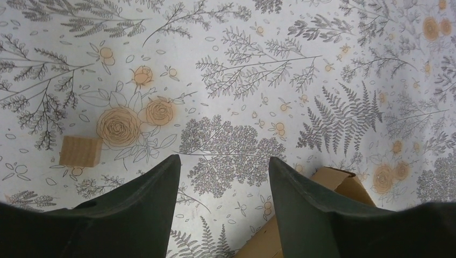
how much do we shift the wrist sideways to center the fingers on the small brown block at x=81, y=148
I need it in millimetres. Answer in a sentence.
Relative to the jaws, the side-to-side position of the small brown block at x=81, y=148 is 121 millimetres left.
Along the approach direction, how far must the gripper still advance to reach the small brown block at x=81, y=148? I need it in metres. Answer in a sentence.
The fingertips would draw level with the small brown block at x=81, y=148 after a forward move of 0.030 metres.
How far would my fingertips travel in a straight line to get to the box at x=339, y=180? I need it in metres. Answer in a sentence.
From the end effector fingertips to the box at x=339, y=180 it is 0.170 metres.
